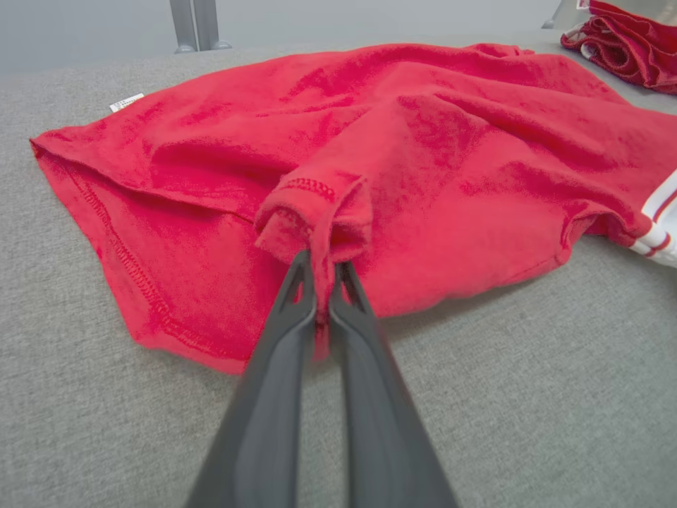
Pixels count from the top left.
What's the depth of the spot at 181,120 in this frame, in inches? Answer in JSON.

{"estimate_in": 8.3}

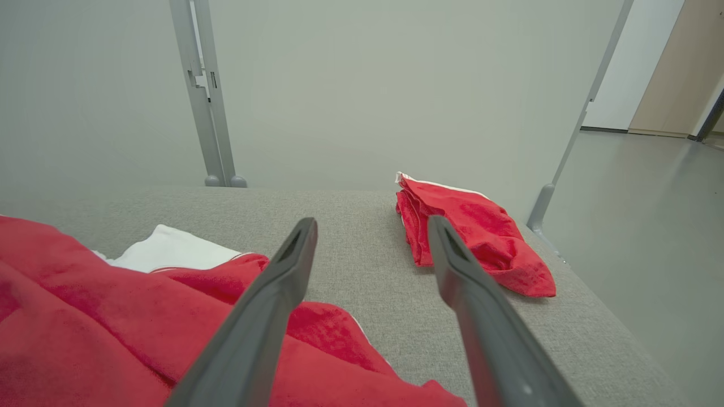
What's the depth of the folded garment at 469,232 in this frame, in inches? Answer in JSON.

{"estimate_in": 11.5}

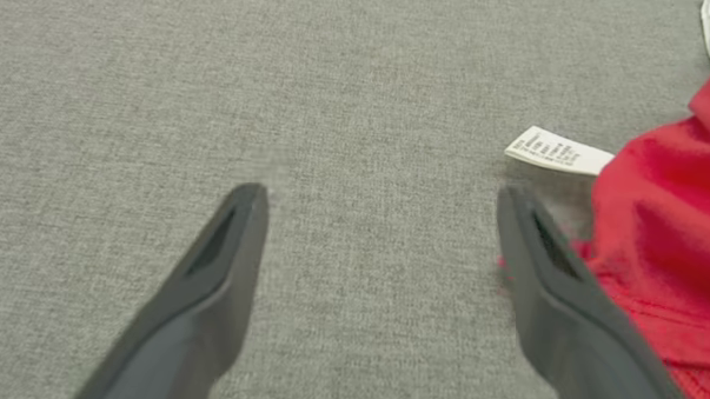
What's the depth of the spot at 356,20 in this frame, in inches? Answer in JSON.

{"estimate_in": 10.4}

